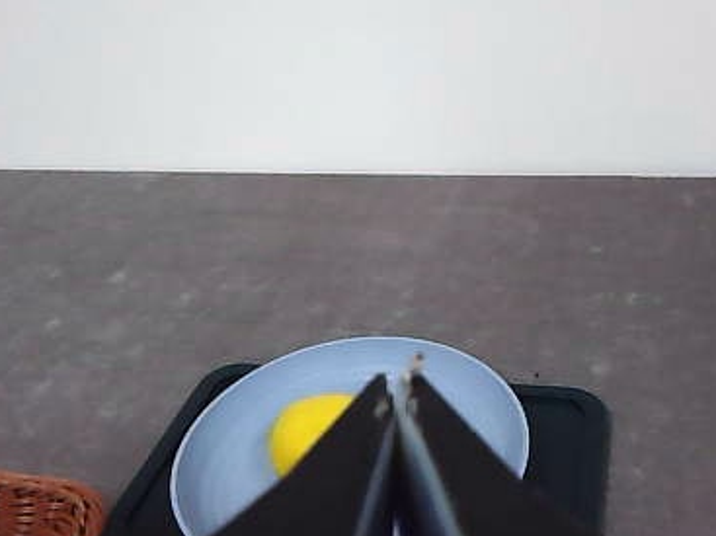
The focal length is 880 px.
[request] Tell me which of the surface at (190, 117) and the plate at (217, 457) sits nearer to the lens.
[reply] The plate at (217, 457).
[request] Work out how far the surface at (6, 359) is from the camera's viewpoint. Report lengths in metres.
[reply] 0.674 metres.
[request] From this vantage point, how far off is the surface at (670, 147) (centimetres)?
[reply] 76.4 centimetres.
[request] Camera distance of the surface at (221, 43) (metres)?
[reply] 0.846 metres.
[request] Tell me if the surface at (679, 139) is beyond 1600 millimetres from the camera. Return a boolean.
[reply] False
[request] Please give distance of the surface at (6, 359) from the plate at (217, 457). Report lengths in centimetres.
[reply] 24.2 centimetres.
